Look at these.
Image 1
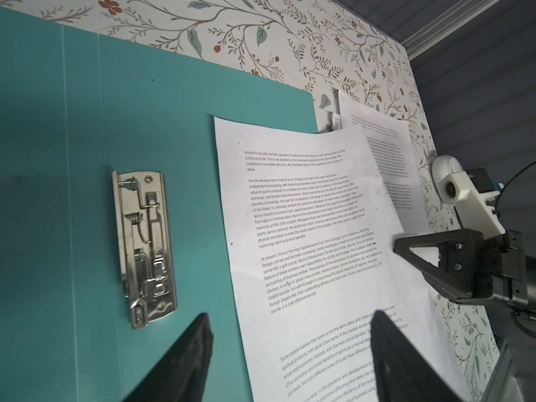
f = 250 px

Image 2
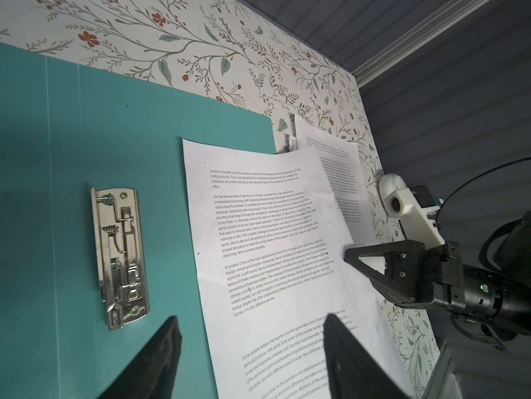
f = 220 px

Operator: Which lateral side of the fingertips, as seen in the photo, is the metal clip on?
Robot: Left
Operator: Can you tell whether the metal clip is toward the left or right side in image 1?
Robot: Left
